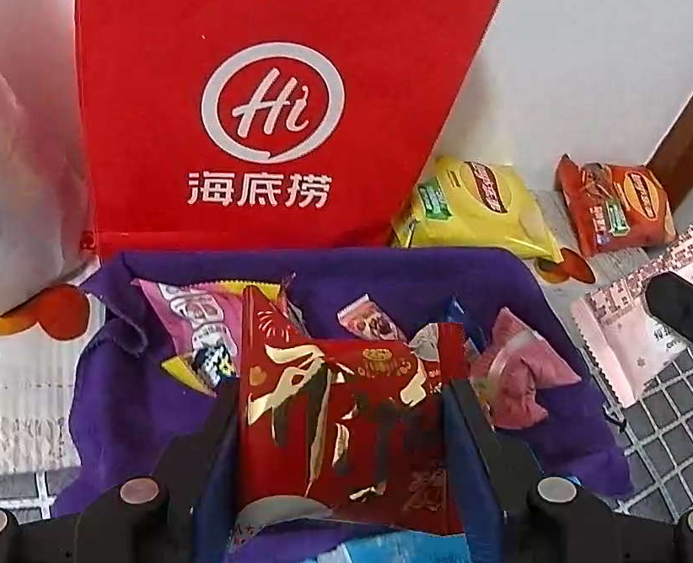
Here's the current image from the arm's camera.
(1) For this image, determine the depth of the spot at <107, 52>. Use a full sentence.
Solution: The z-distance from the camera to the spot at <107, 52> is 0.227 meters.
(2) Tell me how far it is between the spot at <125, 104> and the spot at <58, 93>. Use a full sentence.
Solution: The distance of the spot at <125, 104> from the spot at <58, 93> is about 0.113 meters.
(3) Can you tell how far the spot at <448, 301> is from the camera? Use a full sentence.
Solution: Looking through the camera, the spot at <448, 301> is about 0.406 meters away.
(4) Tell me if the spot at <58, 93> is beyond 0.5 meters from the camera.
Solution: no
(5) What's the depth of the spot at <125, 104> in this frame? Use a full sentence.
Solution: The spot at <125, 104> sits 0.256 meters from the camera.
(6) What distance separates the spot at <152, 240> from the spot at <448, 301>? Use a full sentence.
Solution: The vector from the spot at <152, 240> to the spot at <448, 301> has a length of 0.230 meters.
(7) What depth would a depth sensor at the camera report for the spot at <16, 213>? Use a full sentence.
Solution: The z-distance from the camera to the spot at <16, 213> is 0.273 meters.
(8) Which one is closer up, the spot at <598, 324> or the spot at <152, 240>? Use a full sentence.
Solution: From the camera's viewpoint, the closer of the spot at <598, 324> and the spot at <152, 240> is the spot at <598, 324>.
